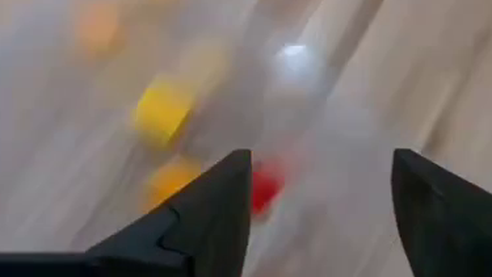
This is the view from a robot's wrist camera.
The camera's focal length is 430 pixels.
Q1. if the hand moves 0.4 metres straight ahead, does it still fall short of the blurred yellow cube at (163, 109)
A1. no

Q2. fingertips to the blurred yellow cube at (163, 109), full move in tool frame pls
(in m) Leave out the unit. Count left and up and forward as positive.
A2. [+0.094, -0.051, +0.170]

